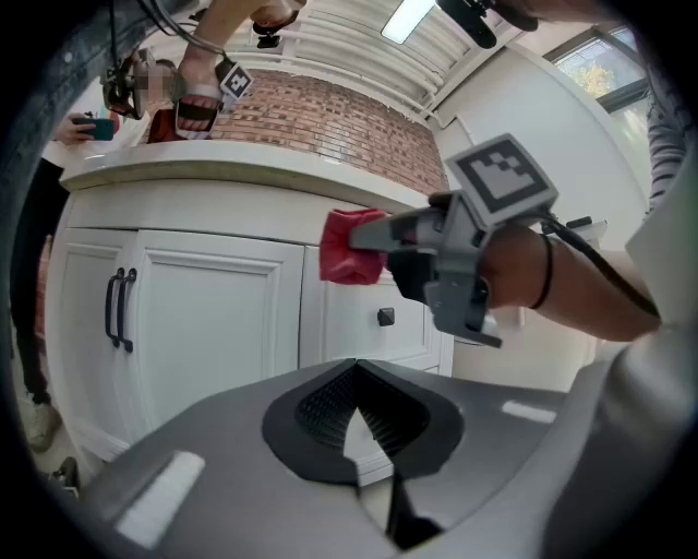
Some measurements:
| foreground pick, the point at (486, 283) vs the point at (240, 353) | the point at (486, 283) |
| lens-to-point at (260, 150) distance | 19 centimetres |
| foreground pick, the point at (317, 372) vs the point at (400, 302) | the point at (317, 372) |
